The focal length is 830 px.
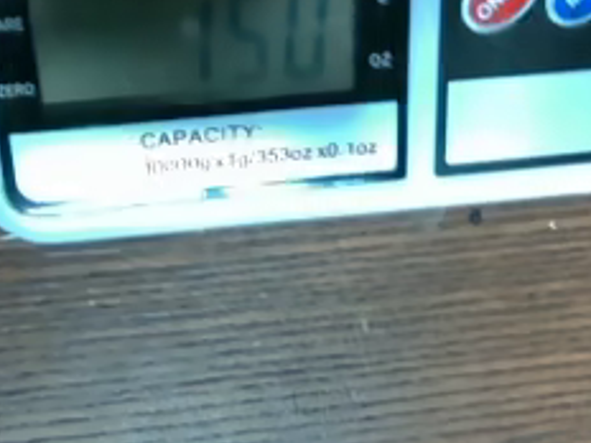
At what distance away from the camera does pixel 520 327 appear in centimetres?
17.7

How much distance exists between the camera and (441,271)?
0.559ft

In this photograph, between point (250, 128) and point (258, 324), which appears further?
point (258, 324)

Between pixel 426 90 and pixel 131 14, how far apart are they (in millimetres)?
51

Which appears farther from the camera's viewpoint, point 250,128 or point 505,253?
point 505,253

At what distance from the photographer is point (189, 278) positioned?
0.161 meters

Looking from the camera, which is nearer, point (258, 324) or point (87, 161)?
point (87, 161)

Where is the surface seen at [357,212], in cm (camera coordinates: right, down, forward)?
(1.1, -0.2, 14.9)

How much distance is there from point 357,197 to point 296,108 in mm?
20

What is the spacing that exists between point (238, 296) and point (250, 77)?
4.8 centimetres

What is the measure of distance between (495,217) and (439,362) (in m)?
0.032

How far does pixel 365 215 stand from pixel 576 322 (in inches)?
2.05

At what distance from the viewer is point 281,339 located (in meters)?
0.168

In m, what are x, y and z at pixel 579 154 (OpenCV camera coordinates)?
(0.050, -0.012, 0.153)

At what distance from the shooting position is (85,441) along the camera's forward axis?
16.5cm

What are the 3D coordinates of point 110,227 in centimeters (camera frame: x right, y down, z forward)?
(-3.2, 0.1, 14.1)

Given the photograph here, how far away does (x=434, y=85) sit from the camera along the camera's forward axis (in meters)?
0.142

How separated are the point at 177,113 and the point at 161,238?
0.101 ft

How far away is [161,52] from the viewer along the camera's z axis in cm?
13.1

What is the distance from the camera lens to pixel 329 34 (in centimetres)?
13.6

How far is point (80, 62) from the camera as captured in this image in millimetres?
129
